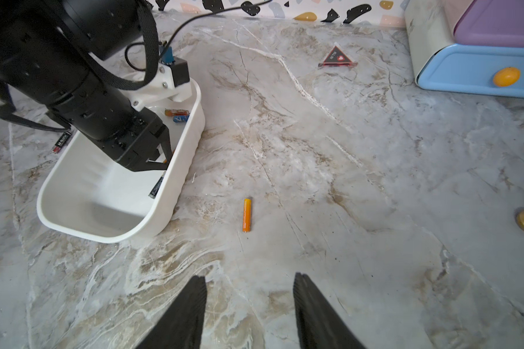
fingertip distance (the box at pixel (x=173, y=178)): 19.3 centimetres
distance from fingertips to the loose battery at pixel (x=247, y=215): 17.2 centimetres
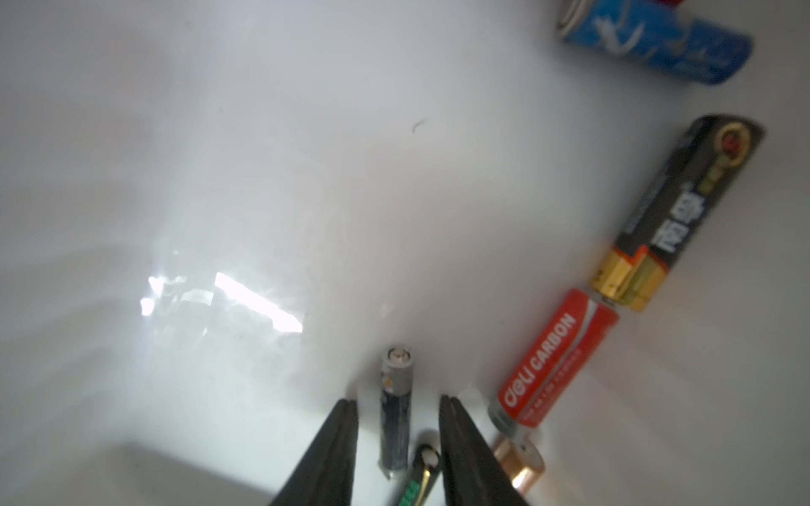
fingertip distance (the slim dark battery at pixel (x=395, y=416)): 0.6 centimetres
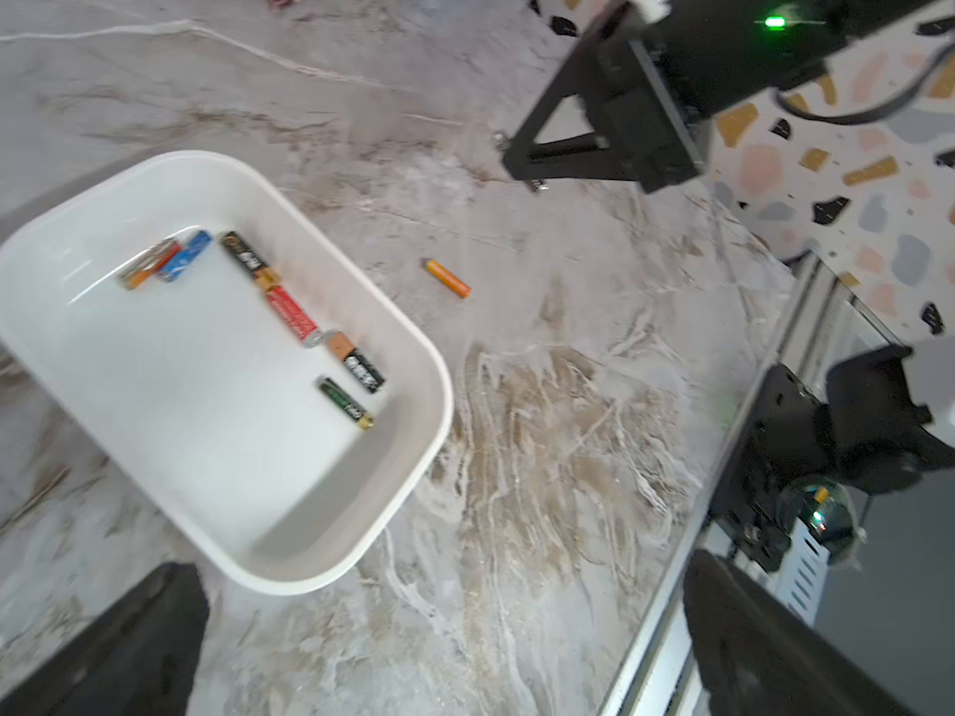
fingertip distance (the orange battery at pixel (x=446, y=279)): 34.3 centimetres
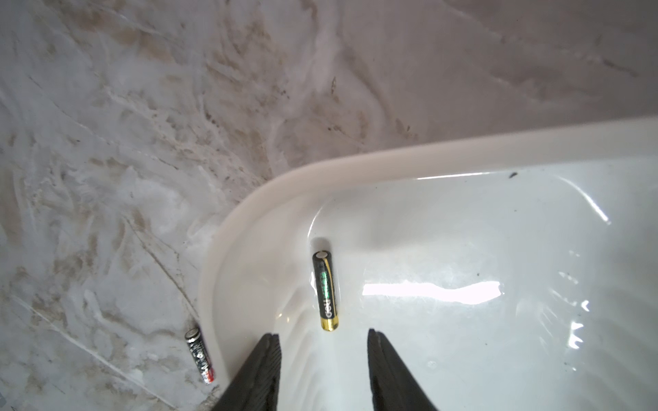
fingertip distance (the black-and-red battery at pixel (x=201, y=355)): 13.1 centimetres
